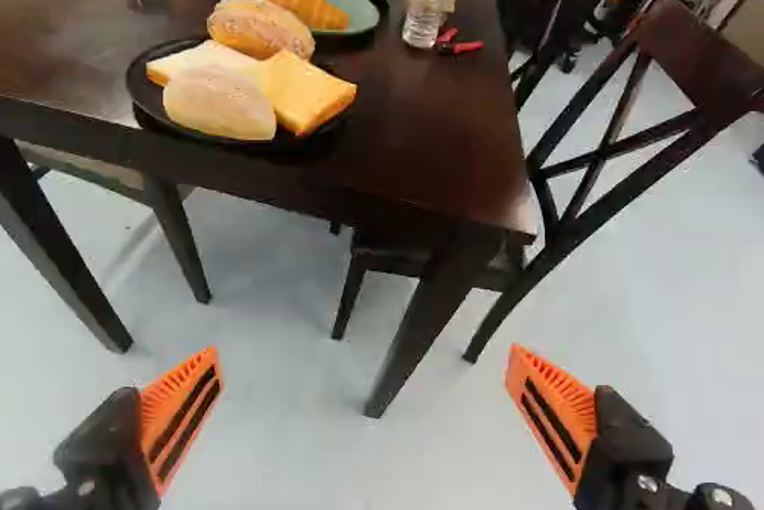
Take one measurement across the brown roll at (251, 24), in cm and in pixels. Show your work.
Physical size ≈ 12.8 cm
Edges: (215, 8), (312, 52)
Size in the image = √((312 − 215)² + (52 − 8)²) = 107 px
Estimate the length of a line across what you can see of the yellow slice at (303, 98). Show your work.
Physical size ≈ 9.1 cm
Edges: (262, 76), (335, 115)
Size in the image = √((335 − 262)² + (115 − 76)²) = 83 px
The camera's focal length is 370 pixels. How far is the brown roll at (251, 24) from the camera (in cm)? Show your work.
Depth = focal length × physical size / size in the image = 370 × 12.8 / 107 = 44.3 cm
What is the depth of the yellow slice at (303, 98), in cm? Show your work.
Depth = focal length × physical size / size in the image = 370 × 9.1 / 83 = 40.6 cm
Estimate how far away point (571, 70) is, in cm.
277.9
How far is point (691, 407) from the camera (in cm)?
113.4
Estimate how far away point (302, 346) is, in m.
1.01
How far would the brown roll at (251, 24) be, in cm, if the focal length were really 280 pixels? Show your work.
Depth = focal length × physical size / size in the image = 280 × 12.8 / 107 = 33.5 cm
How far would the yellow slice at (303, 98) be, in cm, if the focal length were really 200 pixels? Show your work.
Depth = focal length × physical size / size in the image = 200 × 9.1 / 83 = 21.9 cm
